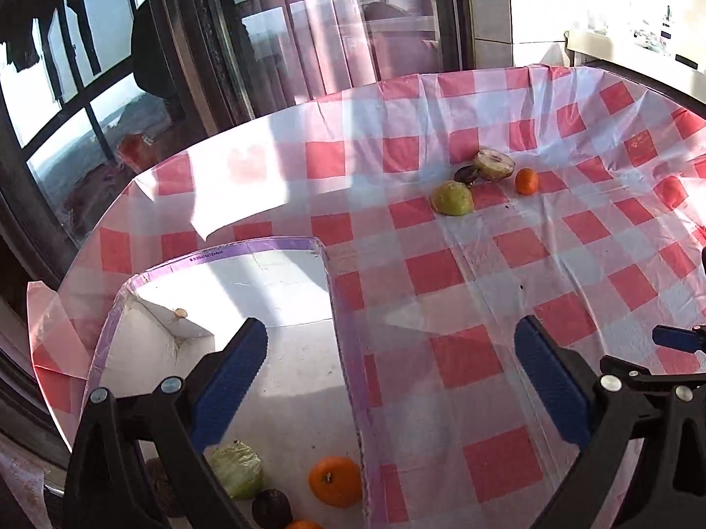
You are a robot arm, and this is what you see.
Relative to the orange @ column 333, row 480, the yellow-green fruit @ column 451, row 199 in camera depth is farther.
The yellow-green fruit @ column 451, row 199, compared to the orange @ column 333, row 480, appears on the right side in the image.
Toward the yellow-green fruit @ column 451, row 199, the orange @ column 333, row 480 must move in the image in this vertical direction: up.
